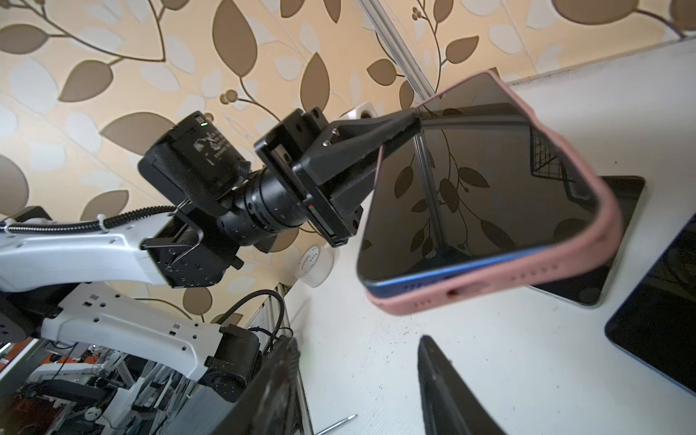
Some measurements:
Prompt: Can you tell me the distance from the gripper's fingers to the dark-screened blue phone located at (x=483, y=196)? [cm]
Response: ~7.1 cm

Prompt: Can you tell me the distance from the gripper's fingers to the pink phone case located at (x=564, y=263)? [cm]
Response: ~7.3 cm

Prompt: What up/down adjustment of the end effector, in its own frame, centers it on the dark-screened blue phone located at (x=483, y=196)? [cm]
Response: up: 5.6 cm

